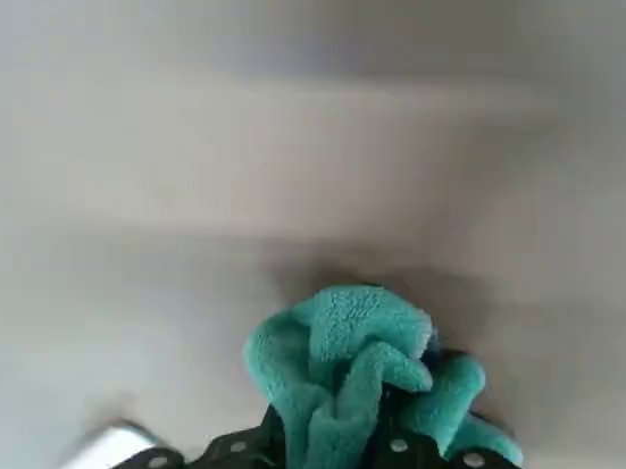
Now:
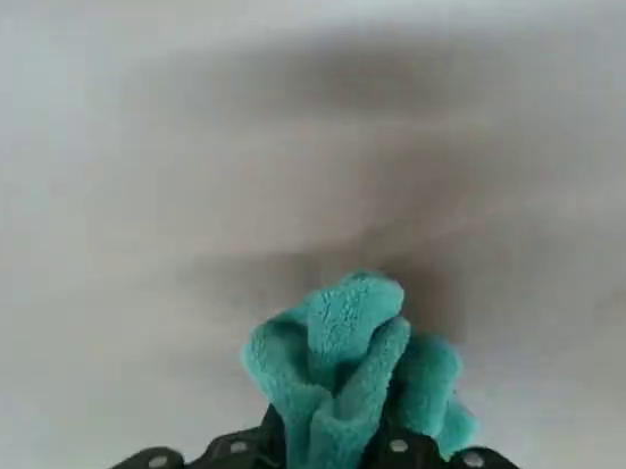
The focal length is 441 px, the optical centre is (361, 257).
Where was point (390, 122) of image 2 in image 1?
out of view
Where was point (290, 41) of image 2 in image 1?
out of view
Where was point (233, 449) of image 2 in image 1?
on the gripper
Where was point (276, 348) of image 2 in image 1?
moved
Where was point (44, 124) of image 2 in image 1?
out of view
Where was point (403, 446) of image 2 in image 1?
on the gripper
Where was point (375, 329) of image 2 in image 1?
moved
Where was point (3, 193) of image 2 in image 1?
out of view
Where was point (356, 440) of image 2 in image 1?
moved
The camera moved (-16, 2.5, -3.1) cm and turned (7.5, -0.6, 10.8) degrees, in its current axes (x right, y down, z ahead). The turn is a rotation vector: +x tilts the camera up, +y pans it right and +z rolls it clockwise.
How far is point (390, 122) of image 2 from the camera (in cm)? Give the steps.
Same point in image 1: out of view, so can't triangulate
Depth ≈ 18.2 cm
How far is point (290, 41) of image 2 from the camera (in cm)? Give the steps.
Same point in image 1: out of view, so can't triangulate
Depth ≈ 17.1 cm
